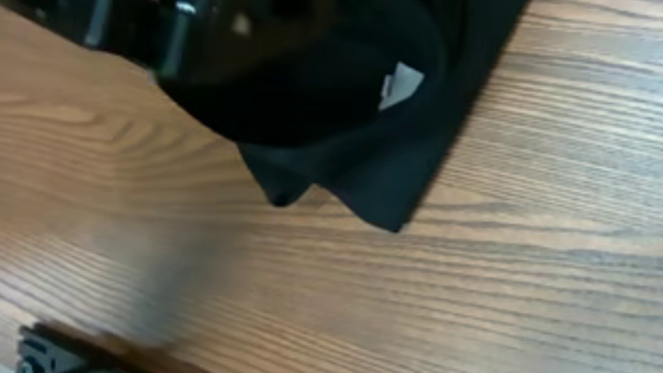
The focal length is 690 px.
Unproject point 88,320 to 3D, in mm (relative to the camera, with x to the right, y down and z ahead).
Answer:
(-215, 120, 631)

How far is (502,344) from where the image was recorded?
42.5cm

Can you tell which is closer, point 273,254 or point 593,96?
point 593,96

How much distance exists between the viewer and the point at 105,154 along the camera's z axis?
602mm

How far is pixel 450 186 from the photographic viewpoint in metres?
0.44

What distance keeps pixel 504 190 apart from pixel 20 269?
484 millimetres

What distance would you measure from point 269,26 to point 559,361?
11.10 inches

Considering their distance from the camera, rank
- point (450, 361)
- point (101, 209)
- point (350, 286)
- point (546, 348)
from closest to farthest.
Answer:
point (546, 348) < point (450, 361) < point (350, 286) < point (101, 209)

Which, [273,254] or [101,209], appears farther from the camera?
[101,209]

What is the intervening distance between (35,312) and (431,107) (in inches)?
18.01

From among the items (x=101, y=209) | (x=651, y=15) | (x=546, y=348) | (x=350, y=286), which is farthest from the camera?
(x=101, y=209)

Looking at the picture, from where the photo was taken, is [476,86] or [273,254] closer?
[476,86]

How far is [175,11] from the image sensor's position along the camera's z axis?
0.696 feet

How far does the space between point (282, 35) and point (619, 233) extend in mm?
242

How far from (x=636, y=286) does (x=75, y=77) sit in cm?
48.4

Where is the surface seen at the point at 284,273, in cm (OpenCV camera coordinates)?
(-3.3, 6.4, 51.1)

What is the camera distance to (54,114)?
2.080 feet

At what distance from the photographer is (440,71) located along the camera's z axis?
1.304 feet

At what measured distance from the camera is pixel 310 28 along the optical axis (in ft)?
0.84

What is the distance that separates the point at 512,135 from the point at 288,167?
0.457ft

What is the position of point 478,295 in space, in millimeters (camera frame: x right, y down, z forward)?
(94, 69, 432)

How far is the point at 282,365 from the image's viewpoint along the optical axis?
0.52 meters

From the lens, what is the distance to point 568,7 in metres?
0.39
